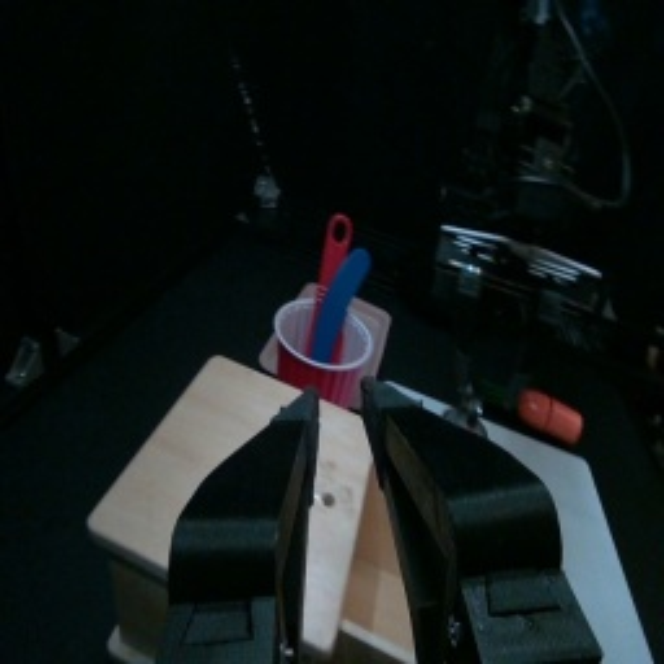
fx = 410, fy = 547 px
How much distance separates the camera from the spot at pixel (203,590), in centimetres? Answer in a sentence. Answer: The spot at pixel (203,590) has a depth from the camera of 6.3 cm.
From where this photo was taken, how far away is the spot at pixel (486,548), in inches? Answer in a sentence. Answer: In camera coordinates, the spot at pixel (486,548) has a depth of 2.5 in.
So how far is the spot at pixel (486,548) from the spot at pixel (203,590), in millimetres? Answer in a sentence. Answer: The distance of the spot at pixel (486,548) from the spot at pixel (203,590) is about 44 mm.
